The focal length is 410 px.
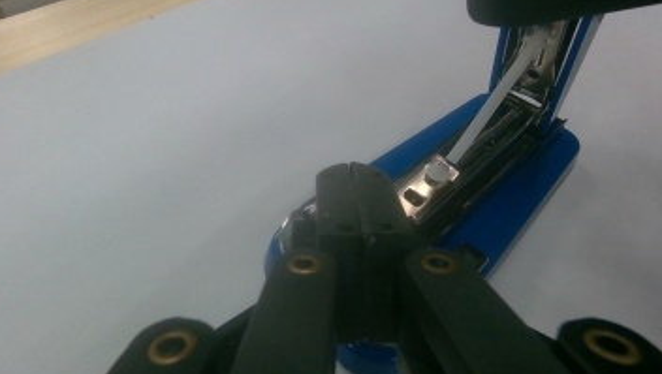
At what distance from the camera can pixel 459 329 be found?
0.06 metres

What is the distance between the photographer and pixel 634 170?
178mm

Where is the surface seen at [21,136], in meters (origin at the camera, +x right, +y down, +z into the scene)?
(-0.131, -0.021, 0.164)

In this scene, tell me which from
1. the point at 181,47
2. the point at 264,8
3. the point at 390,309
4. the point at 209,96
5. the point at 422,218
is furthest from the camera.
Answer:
the point at 264,8

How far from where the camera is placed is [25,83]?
185mm

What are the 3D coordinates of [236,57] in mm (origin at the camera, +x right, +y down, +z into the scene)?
(-50, -68, 210)

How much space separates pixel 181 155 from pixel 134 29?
106 millimetres

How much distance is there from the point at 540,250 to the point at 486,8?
9.7 cm

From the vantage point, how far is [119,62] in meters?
0.20

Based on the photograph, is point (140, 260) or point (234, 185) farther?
point (234, 185)

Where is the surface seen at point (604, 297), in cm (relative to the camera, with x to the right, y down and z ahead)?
(8.9, 3.6, 13.9)

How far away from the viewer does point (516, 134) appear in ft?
0.48

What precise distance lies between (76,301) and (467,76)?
19.8cm

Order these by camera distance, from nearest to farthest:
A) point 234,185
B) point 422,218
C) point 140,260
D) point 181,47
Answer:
point 422,218, point 140,260, point 234,185, point 181,47

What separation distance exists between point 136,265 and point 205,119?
2.91 inches

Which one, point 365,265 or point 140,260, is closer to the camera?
point 365,265

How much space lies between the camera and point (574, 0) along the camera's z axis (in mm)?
79

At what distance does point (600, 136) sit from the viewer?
191 mm

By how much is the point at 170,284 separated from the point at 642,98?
9.30 inches

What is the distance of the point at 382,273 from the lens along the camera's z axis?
0.08 m

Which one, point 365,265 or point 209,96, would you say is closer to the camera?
point 365,265

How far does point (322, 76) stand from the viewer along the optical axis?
0.673ft

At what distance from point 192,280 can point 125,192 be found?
0.157 feet
